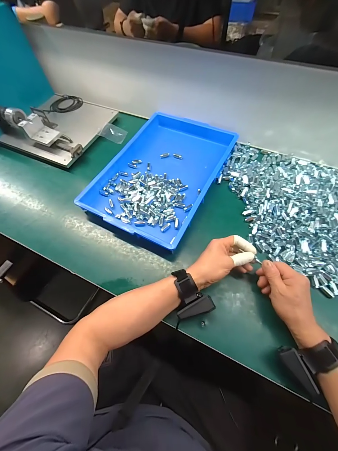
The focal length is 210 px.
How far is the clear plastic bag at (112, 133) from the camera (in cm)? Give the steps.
Opposite edges: (102, 128), (125, 138)
Actual size ≈ 8.6 cm
Apparent size = √((125 − 102)² + (138 − 128)²) = 25 px
Distance from the camera = focal length × actual size ÷ apparent size = 210 × 8.6 ÷ 25 = 72.2 cm
